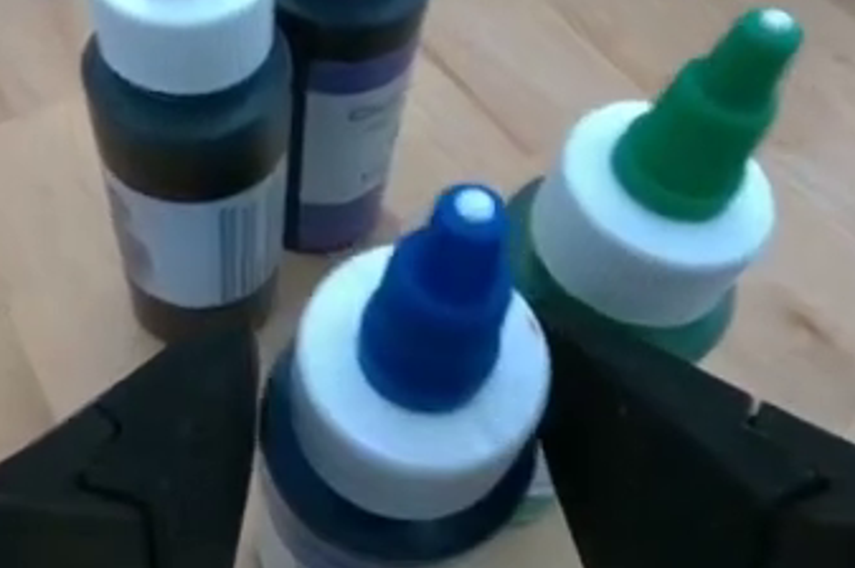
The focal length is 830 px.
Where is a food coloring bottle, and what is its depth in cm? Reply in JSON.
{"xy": [404, 399], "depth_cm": 8.1}
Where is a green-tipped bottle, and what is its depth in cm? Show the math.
Position in the image: (643, 221)
Endpoints: (561, 153), (770, 191)
Apparent size = sqrt((770 - 561)**2 + (191 - 153)**2) = 212 px
Physical size ~ 2.7 cm
Depth = focal length * physical size / apparent size = 830 * 2.7 / 212 = 10.6 cm
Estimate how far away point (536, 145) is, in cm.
23.7
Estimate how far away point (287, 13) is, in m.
0.14
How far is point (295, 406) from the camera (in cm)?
8.9
